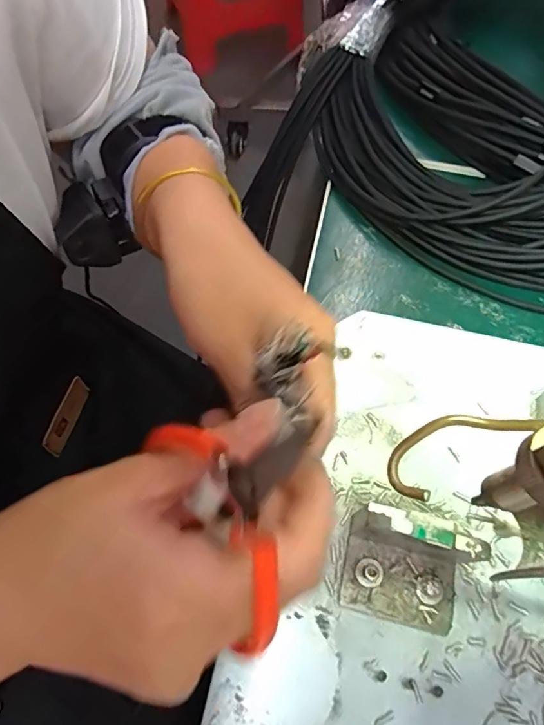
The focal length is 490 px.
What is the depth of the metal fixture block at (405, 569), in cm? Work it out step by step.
Endpoints: (349, 519), (489, 559)
True span ≈ 6.2 cm
Span in pixels = √((489 − 349)² + (559 − 519)²) = 146 px
Distance = focal length × true span / span in pixels = 490 × 6.2 / 146 = 20.8 cm
